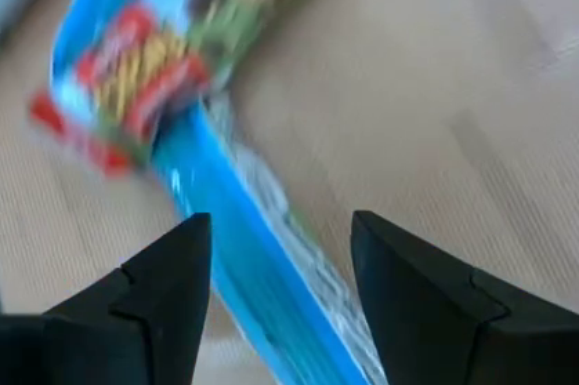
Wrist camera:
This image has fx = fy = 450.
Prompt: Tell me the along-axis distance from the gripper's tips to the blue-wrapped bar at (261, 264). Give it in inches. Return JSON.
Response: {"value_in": 0.9}

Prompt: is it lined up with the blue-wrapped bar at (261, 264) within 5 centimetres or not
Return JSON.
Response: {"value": true}

